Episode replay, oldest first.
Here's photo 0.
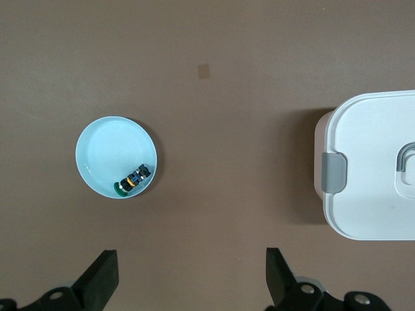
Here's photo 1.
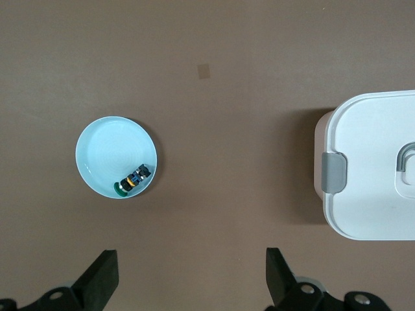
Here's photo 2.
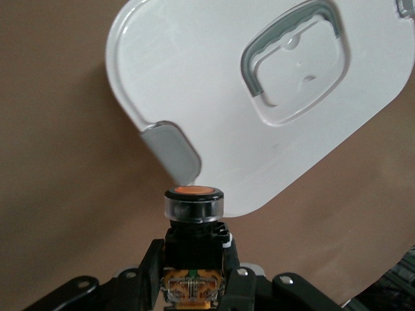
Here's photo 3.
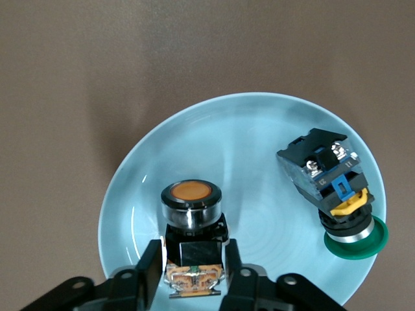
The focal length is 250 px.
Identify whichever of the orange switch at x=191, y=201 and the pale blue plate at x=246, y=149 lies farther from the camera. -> I think the pale blue plate.
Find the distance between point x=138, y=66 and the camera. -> Looks like 0.142 meters.
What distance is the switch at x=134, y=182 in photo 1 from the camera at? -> Close to 0.536 meters.
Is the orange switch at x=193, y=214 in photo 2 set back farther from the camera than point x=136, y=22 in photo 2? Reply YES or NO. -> NO.
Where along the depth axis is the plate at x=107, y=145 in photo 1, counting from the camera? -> I'd estimate 0.566 meters.
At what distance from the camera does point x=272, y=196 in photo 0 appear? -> Around 0.558 meters.
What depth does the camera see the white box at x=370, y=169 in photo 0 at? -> That's 0.385 meters.
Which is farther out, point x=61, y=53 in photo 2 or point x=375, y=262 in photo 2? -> Point x=375, y=262 in photo 2 is further away.
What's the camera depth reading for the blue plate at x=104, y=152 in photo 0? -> 0.569 meters from the camera.
